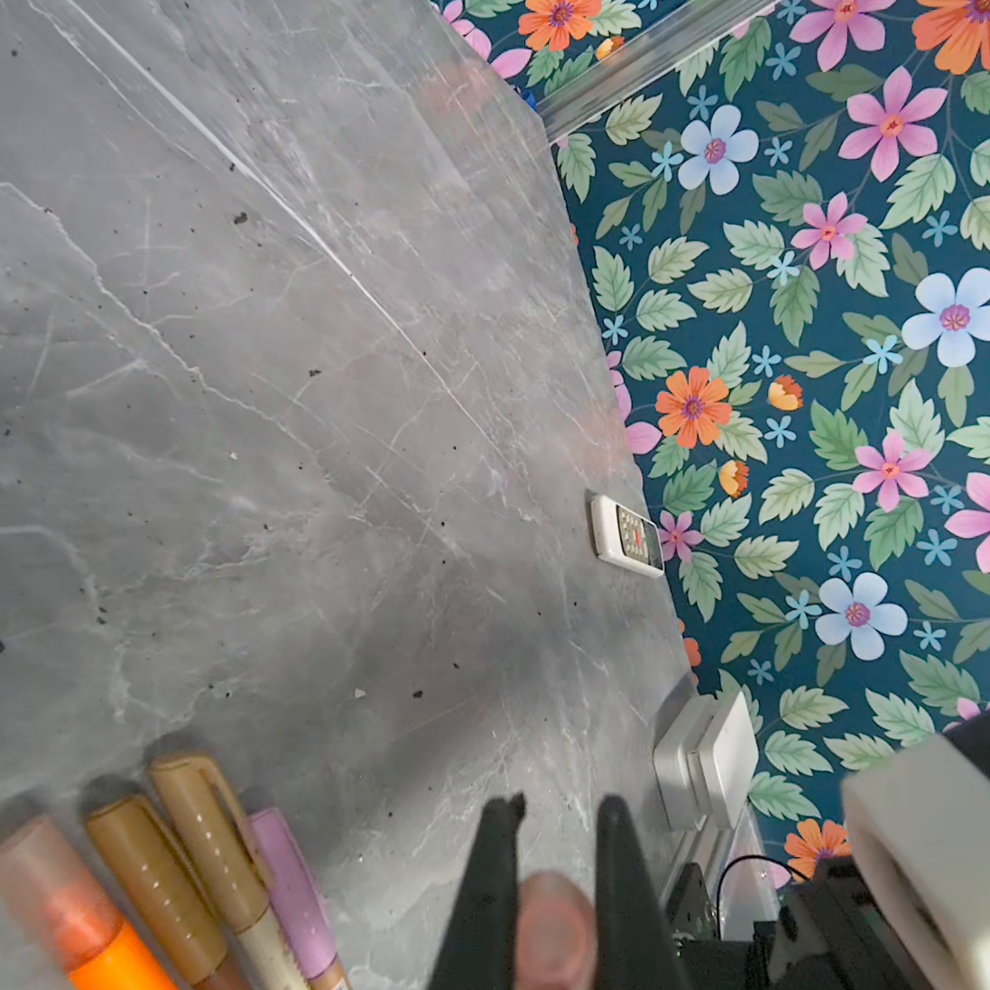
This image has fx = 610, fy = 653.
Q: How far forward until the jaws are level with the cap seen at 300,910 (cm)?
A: 6.4 centimeters
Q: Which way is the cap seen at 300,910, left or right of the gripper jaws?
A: Left
